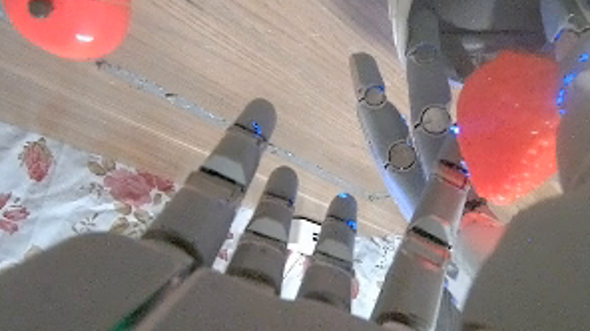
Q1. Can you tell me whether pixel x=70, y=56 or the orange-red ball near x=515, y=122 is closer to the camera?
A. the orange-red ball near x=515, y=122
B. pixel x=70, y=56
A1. A

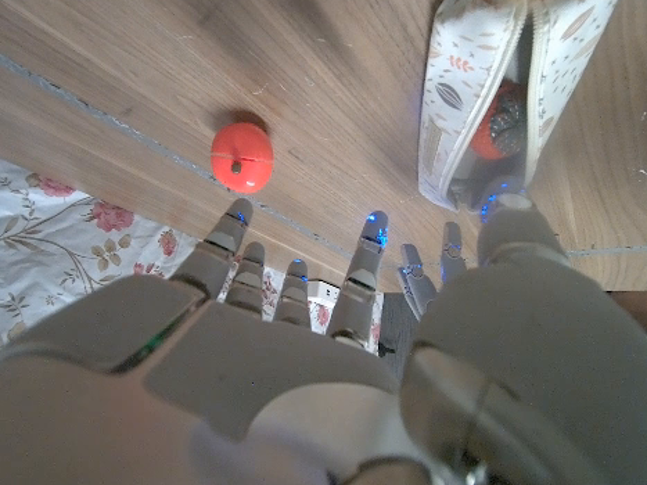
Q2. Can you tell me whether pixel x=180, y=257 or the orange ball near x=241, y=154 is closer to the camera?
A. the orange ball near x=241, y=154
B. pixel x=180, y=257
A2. A

